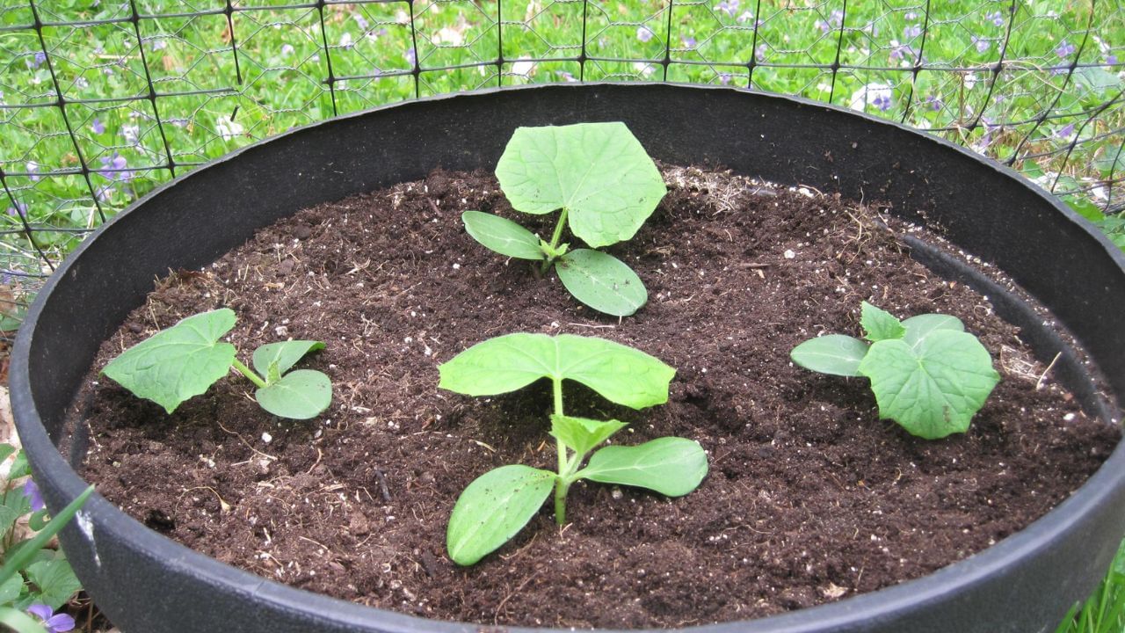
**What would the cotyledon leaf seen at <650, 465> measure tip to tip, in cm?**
4.3

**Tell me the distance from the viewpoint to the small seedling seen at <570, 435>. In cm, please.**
48.5

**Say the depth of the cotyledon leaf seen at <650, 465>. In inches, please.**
20.0

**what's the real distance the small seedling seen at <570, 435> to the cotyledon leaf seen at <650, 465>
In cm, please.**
3.8

